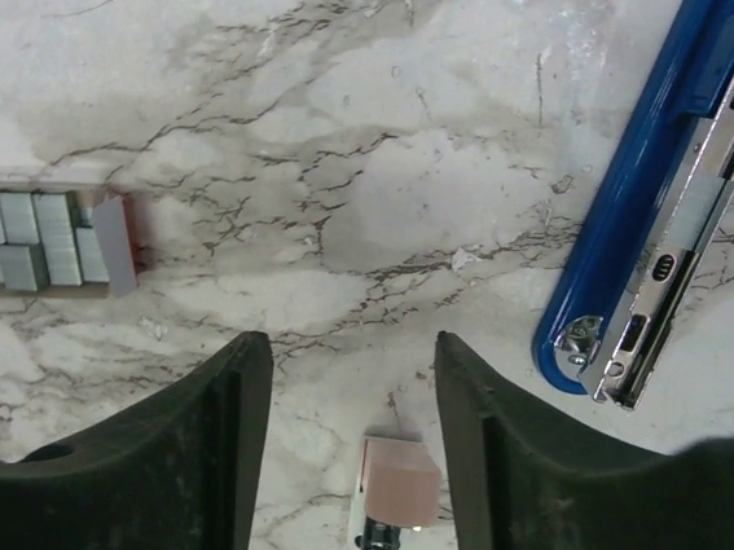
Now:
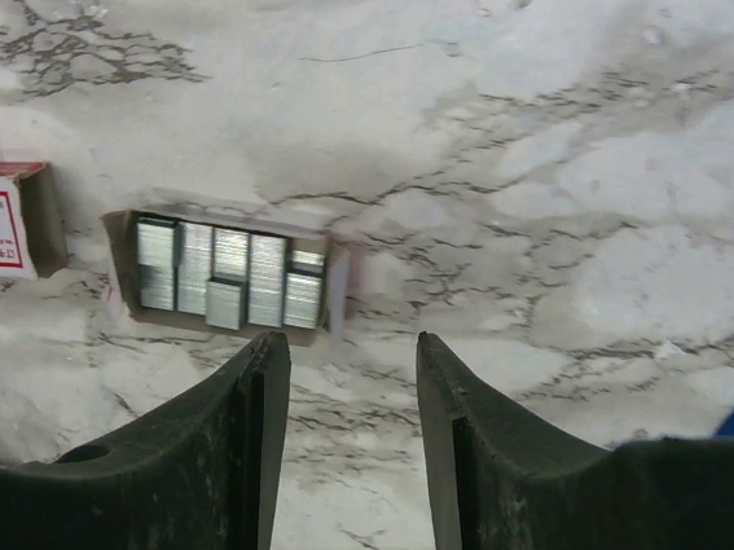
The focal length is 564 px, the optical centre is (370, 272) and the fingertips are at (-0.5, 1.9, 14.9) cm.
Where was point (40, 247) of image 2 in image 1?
out of view
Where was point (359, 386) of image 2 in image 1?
[178, 337]
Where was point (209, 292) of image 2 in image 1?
[3, 257]
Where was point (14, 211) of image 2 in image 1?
out of view
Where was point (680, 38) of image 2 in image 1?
out of view
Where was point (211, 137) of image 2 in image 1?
out of view
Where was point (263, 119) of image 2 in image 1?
[22, 81]
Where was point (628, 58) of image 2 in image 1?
out of view
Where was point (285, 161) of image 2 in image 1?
[52, 119]
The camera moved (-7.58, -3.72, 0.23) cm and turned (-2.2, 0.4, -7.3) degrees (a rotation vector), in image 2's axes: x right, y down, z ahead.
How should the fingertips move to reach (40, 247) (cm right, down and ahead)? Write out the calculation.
Same point in image 1: out of view, so can't triangulate
Estimated depth ≈ 19.3 cm
Right of the camera = (x - centre x) * depth / focal length = (40 - 370) * 19.3 / 564 = -11.3 cm
Down from the camera = (y - centre y) * depth / focal length = (247 - 272) * 19.3 / 564 = -0.9 cm
Offset = (right, down, depth) - fingertips = (-11.3, -0.9, 19.3) - (-0.5, 1.9, 14.9) = (-10.8, -2.8, 4.4) cm
If I closed now, would that point be between the fingertips? no
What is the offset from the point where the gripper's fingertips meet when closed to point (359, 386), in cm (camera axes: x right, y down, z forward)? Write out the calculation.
Same point in image 1: (178, 337)
Lens distortion: small
Corrected for the turn = (178, 337) rotated by (2.2, -0.4, 7.3) degrees = (169, 290)
Parallax in x = 169 - 359 = -190 px
Pixels from centre = 169 - 370 = -201 px
Depth = (focal length * move right - pixels from centre * move ahead) / parallax = (564 * (-7.58) - (-201) * 0.23) / (-190) = (-4275.12 - (-46.23)) / (-190) = -4228.89 / (-190) = 22.3 cm
Right of the camera = (x - centre x) * depth / focal length = (359 - 370) * 22.3 / 564 = -0.4 cm
Down from the camera = (y - centre y) * depth / focal length = (386 - 272) * 22.3 / 564 = 4.5 cm
Offset = (right, down, depth) - fingertips = (-0.4, 4.5, 22.3) - (-0.5, 1.9, 14.9) = (0.1, 2.6, 7.4) cm
If I closed now, would that point be between the fingertips? no
